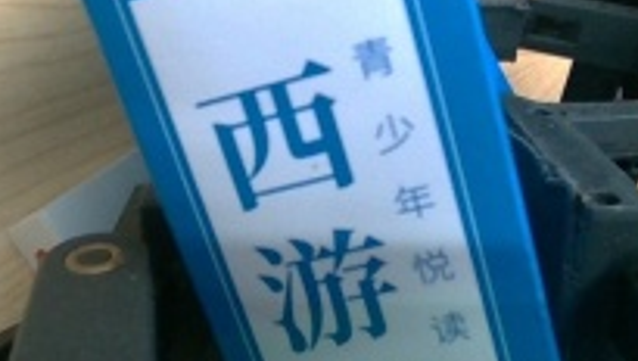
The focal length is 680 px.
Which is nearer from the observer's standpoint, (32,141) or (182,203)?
(182,203)

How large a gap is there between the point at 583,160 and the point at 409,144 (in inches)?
1.21

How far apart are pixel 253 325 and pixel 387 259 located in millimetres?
17

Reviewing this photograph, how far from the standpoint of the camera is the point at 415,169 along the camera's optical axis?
6.6 centimetres

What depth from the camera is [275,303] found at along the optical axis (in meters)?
0.073

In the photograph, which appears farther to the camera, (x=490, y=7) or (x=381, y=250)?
(x=490, y=7)

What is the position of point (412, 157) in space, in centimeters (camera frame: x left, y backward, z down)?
(-0.9, -6.6, -0.2)

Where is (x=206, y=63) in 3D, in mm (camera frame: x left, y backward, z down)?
(11, -63, -11)

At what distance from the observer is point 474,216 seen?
0.068 m

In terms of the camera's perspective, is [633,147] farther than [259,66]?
Yes

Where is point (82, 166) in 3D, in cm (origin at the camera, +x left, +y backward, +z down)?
(5.4, -15.4, -0.3)

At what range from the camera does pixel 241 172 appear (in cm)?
6.7

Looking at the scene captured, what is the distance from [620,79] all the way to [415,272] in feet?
0.665

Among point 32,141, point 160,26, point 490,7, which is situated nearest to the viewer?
point 160,26

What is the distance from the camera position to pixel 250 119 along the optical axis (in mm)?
65

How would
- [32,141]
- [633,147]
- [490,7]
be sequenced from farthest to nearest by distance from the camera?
[490,7], [633,147], [32,141]

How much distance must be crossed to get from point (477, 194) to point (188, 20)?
0.107 ft

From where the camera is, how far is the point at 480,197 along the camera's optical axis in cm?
6.7

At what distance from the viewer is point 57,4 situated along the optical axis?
0.161m

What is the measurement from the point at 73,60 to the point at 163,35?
10.9 cm

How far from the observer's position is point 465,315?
0.238ft

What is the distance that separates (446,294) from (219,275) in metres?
0.024

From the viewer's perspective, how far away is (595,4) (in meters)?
0.233
